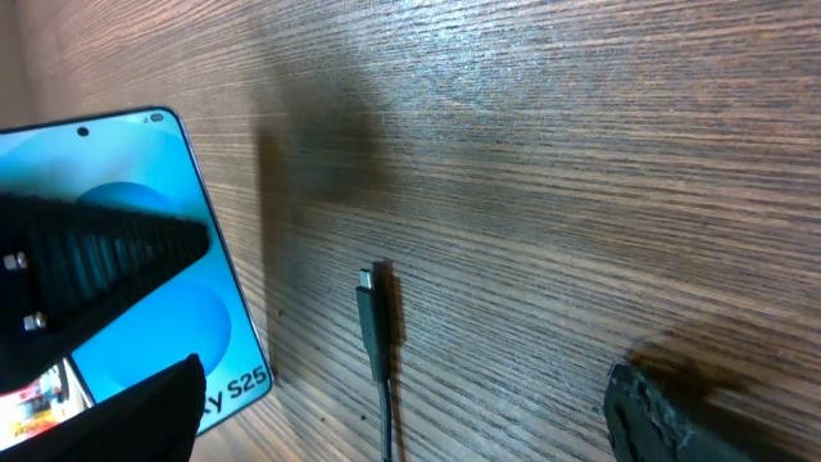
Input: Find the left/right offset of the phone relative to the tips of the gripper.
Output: 113 millimetres left
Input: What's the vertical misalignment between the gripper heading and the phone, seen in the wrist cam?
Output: 31 millimetres up
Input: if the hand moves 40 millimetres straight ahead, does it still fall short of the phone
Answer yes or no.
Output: yes
